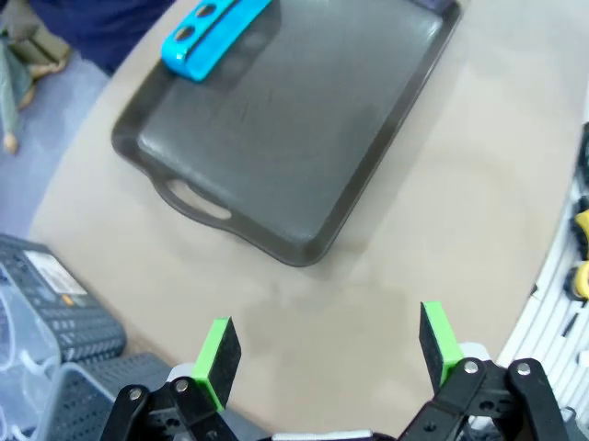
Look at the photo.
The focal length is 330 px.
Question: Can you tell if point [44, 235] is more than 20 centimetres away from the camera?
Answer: yes

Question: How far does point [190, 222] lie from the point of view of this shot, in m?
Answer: approximately 0.351 metres

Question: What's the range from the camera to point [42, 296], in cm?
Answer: approximately 26.1 centimetres

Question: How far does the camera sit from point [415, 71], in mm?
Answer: approximately 339 millimetres

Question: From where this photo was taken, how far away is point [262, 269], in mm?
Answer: approximately 337 millimetres

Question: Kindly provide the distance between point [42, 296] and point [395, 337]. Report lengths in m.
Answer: approximately 0.360 metres

